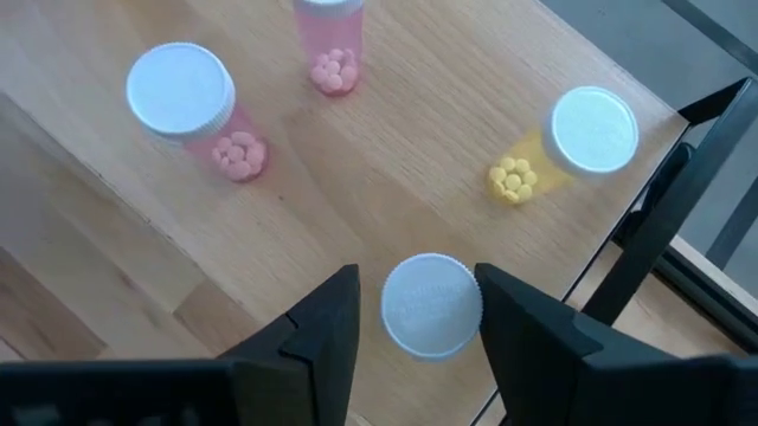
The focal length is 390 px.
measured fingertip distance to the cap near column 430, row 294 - 15 millimeters.
